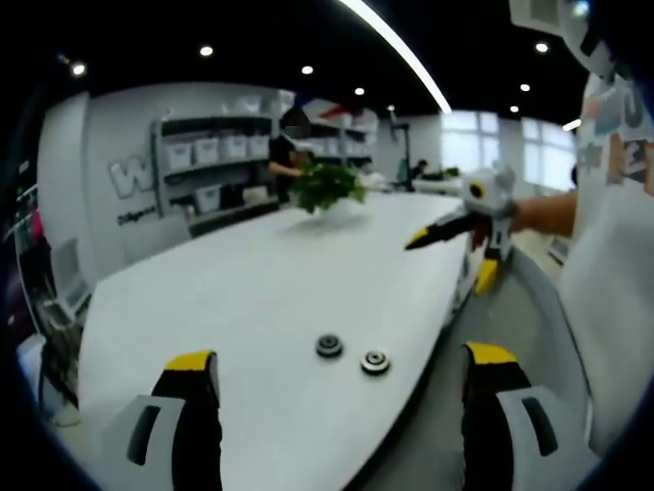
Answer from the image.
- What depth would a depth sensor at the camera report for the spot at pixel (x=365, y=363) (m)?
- 0.28 meters
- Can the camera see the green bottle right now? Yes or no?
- no
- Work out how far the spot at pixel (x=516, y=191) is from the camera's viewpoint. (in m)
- 3.39 meters
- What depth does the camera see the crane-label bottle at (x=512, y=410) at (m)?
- no crane-label bottle in view
